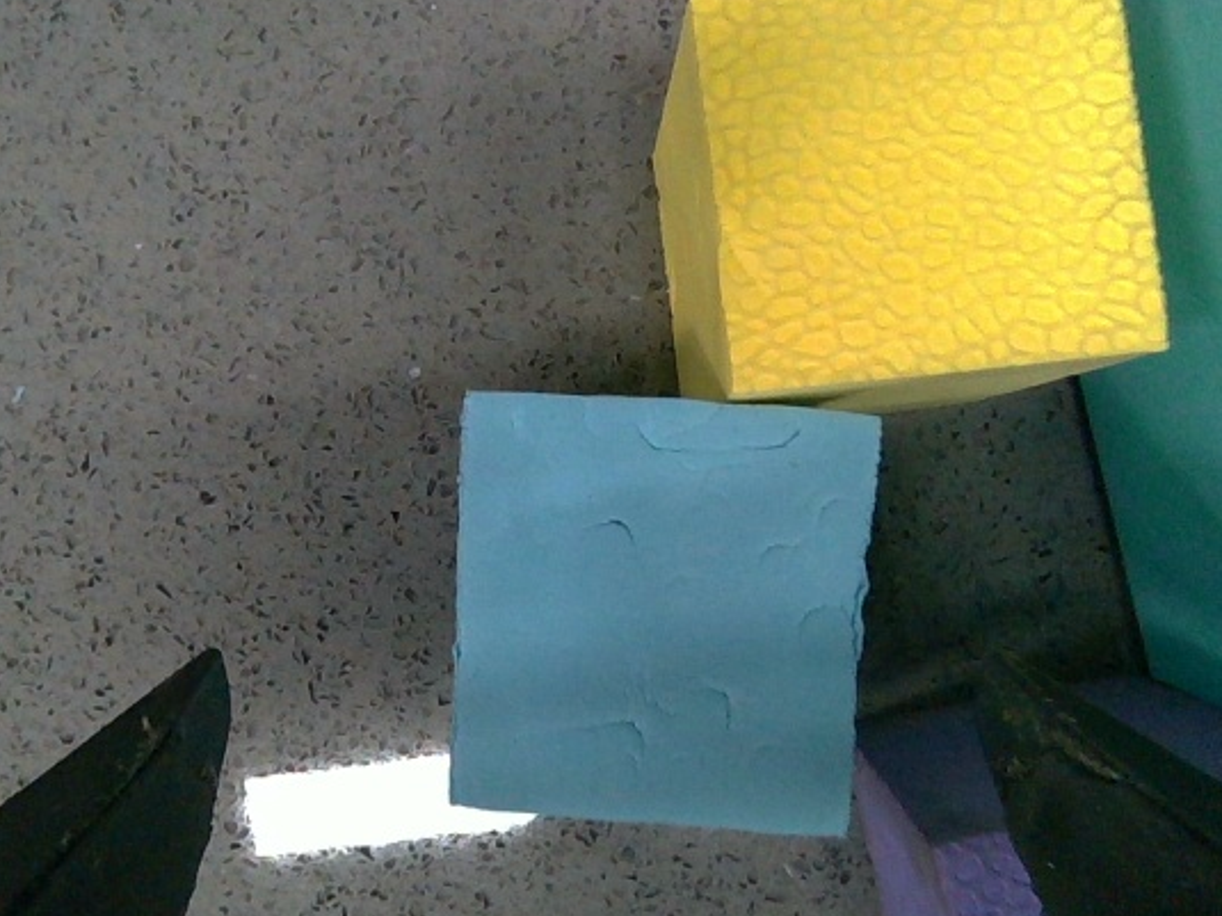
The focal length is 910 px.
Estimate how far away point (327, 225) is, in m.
0.184
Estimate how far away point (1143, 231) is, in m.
0.110
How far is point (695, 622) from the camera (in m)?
0.115
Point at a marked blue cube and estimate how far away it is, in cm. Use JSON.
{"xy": [663, 549], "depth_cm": 11.5}
